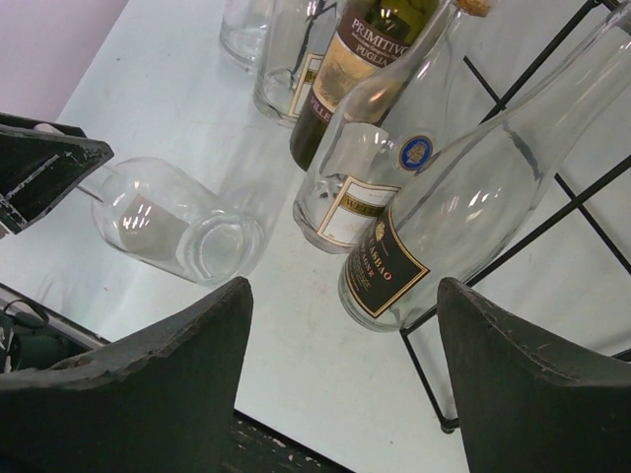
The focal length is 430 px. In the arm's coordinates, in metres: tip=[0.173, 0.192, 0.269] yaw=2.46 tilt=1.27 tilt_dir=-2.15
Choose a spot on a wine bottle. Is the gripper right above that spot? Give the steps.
Wine bottle: at (450, 222)
Spot straight below the gripper: (440, 356)
Gap right in the image ≈ 0.031 m
Gap up in the image ≈ 0.070 m
Image right, in the arm's axes = (cos(yaw), sin(yaw)) = (cos(2.46), sin(2.46)) = (-0.777, 0.630)
Image up, in the arm's axes = (-sin(yaw), cos(yaw)) = (-0.630, -0.777)
Move = gap right * image right + gap up * image up = 0.031 * (-0.777, 0.630) + 0.070 * (-0.630, -0.777) = (-0.068, -0.035) m
Target = tip + move = (0.173, 0.192) + (-0.068, -0.035) = (0.105, 0.157) m
Length of the move = sqrt((-0.068)^2 + (-0.035)^2) = 0.076 m
Lined up (within 0.02 m)? 0.076 >= 0.02, so no
